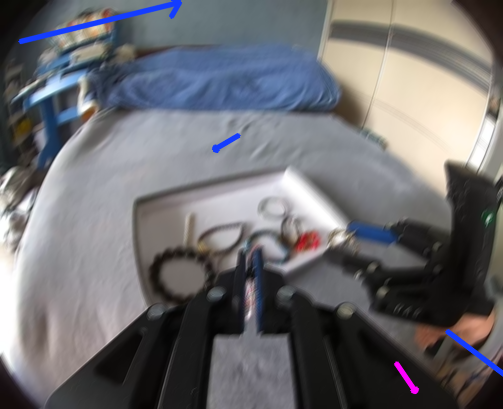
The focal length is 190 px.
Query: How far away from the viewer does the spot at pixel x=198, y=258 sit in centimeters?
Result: 23 centimetres.
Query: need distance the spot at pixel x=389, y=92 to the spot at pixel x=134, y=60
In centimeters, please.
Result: 178 centimetres.
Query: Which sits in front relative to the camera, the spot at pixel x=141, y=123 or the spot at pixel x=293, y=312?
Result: The spot at pixel x=293, y=312.
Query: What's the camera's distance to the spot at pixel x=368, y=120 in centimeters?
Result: 125 centimetres.
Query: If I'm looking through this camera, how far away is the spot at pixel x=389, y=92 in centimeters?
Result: 98 centimetres.
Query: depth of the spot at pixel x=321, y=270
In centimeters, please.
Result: 25 centimetres.
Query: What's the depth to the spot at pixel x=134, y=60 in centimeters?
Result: 78 centimetres.
